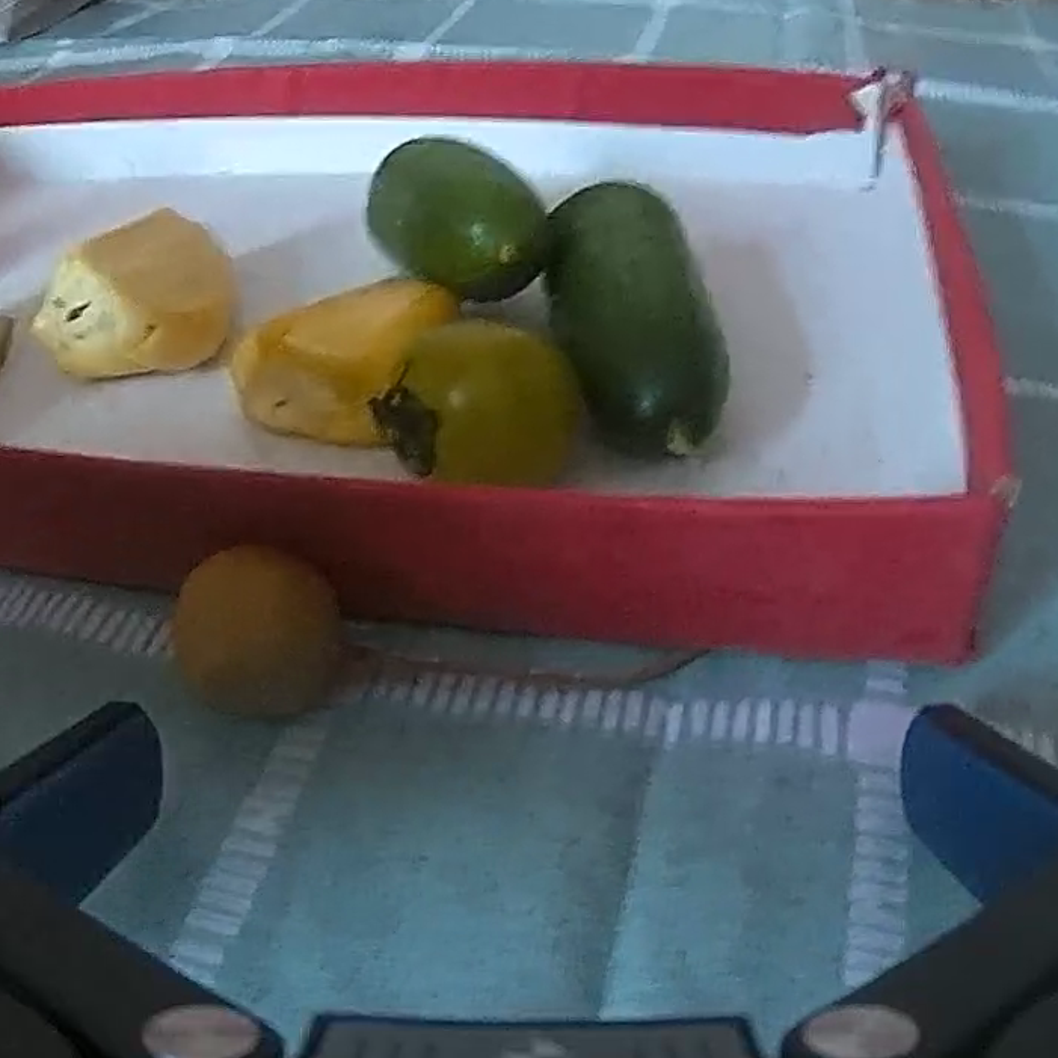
**To reach the whole cucumber near (636, 329), which way would the small brown fruit near (258, 643) need to slide across the image, right or left?**
Right.

**In the frame, is the red tray near (602, 562) to the right or to the left of the small brown fruit near (258, 643)?**
Right.

**I need the image direction: is the small brown fruit near (258, 643) up or down from the whole cucumber near (636, 329) in this shot?**
Down.

